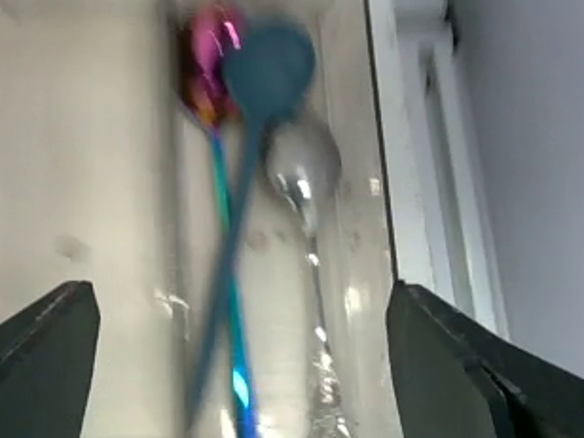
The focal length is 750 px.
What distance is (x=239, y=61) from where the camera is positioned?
31.8cm

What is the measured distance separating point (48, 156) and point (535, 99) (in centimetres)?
21.9

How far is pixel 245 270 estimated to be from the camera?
319mm

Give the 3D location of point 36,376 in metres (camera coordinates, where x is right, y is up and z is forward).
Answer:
(-0.038, -0.023, 0.109)

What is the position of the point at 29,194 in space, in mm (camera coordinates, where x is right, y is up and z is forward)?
(-110, 10, 307)

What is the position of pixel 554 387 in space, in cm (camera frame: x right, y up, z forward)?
(3.1, -2.0, 9.1)

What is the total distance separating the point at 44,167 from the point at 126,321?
7.4 cm

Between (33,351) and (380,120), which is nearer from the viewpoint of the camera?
(33,351)

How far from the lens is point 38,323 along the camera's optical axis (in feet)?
0.375

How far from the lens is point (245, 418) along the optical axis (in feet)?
0.994

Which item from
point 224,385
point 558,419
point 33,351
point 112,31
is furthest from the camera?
point 112,31

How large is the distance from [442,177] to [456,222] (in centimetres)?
2.3

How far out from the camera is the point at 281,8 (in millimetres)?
335

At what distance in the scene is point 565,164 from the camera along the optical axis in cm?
32.8

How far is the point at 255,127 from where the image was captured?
321mm

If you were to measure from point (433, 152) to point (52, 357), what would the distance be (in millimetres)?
280

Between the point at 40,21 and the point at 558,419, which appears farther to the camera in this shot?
the point at 40,21

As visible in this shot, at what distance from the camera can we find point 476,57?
0.389 metres

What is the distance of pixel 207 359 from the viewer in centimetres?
30.7

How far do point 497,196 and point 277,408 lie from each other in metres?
0.154

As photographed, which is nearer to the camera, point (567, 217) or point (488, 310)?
point (567, 217)

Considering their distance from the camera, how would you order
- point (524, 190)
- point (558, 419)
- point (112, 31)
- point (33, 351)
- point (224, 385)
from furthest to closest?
point (524, 190) → point (112, 31) → point (224, 385) → point (33, 351) → point (558, 419)

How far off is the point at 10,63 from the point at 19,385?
0.814 feet
